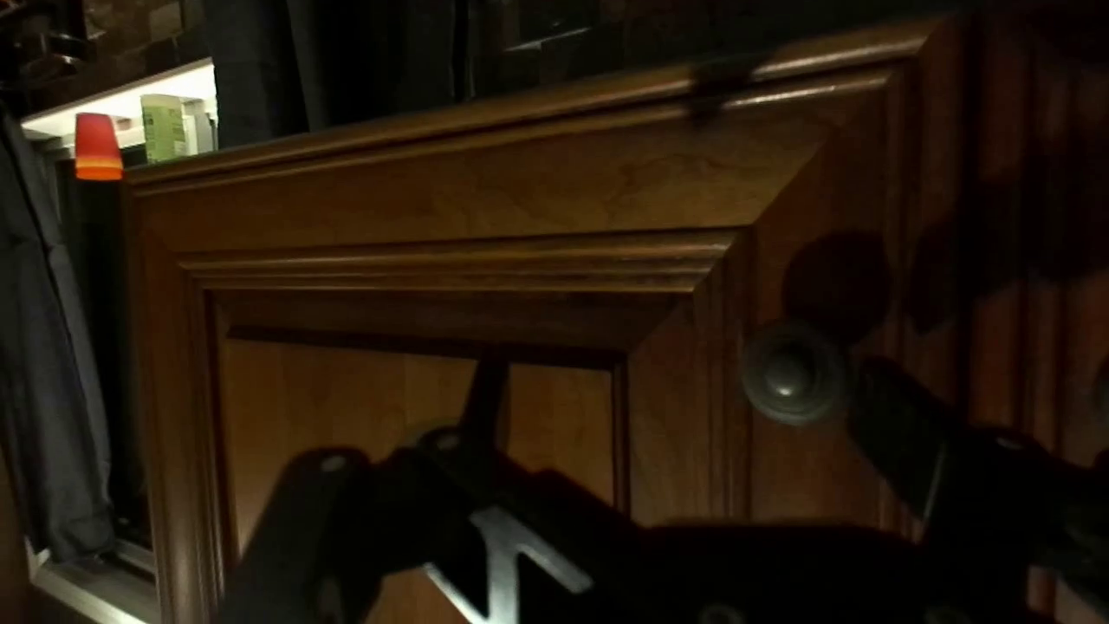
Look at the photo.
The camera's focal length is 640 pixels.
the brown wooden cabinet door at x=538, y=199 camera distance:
0.232 metres.
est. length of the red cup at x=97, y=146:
0.130 metres.
